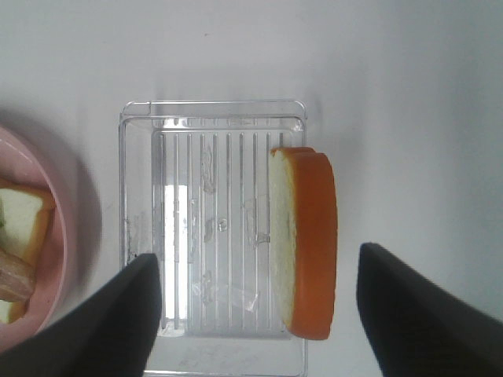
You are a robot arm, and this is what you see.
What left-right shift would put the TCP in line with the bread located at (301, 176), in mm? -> 25 mm to the right
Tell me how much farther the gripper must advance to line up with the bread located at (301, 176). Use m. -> about 0.074 m
